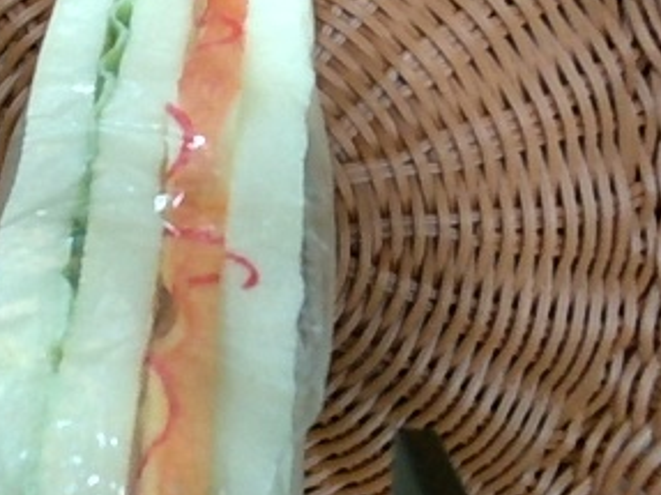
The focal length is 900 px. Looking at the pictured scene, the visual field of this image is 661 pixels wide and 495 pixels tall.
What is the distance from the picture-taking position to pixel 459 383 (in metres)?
0.23

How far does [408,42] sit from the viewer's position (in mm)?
202

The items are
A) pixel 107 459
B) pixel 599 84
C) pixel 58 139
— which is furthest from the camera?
pixel 599 84

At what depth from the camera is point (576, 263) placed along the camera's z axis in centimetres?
22.1

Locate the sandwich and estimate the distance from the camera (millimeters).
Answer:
(146, 293), 134 millimeters

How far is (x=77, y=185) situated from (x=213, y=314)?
0.105ft

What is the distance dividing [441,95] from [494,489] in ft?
0.34

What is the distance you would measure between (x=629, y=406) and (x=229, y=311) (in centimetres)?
13.2

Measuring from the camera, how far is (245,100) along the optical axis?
0.490 ft

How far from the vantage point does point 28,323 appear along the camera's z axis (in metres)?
0.13

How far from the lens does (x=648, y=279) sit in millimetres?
226

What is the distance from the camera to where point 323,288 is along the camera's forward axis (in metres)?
0.15

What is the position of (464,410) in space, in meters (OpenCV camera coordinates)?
(0.032, 0.040, 0.231)

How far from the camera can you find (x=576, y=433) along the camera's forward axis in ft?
0.77

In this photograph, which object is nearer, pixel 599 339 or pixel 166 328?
pixel 166 328

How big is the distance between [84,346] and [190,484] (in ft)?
0.08

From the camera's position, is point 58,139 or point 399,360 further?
point 399,360

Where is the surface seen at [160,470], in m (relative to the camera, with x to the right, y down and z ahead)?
(-0.024, 0.030, 0.123)
